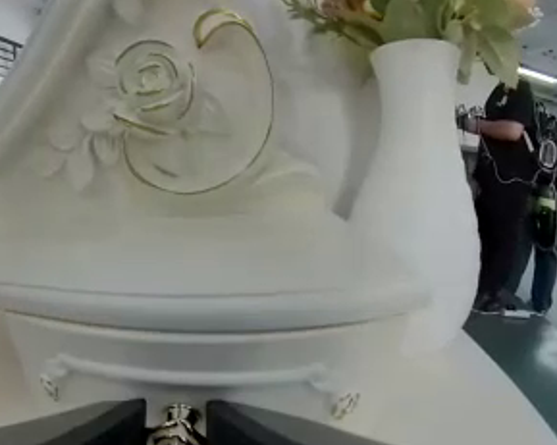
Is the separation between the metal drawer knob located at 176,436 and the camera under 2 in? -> no
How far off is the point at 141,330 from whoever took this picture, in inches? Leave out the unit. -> 3.6
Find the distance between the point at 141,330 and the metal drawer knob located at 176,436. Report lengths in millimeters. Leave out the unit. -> 43
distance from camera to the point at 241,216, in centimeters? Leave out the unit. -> 20.4
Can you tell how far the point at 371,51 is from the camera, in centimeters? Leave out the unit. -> 19.6
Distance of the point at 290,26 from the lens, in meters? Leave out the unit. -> 0.202
